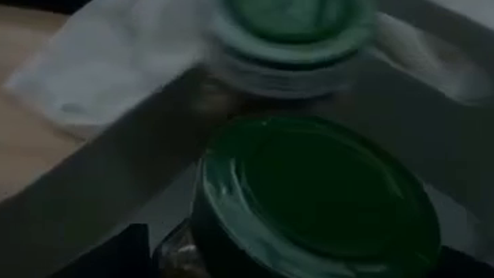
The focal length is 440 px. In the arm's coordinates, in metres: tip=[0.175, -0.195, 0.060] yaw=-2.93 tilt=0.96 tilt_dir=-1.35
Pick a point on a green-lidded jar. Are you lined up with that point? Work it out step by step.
Green-lidded jar: at (316, 213)
Spot straight below the gripper: (273, 241)
Offset right in the image ≈ 0.004 m
Offset up in the image ≈ -0.010 m, after correcting for the viewing angle (in raw pixels, the point is above the landing spot)
Image right, in the arm's axes = (cos(yaw), sin(yaw)) = (cos(-2.93), sin(-2.93)) = (-0.978, -0.210)
Image up, in the arm's axes = (-sin(yaw), cos(yaw)) = (0.210, -0.978)
Move = offset right × image right + offset up × image up = 0.004 × (-0.978, -0.210) + (-0.010) × (0.210, -0.978) = (-0.006, 0.009) m
Target = tip + move = (0.175, -0.195) + (-0.006, 0.009) = (0.169, -0.186) m
Distance to move = √((-0.006)² + 0.009²) = 0.011 m
Lined up (within 0.02 m)? 0.011 < 0.02, so yes
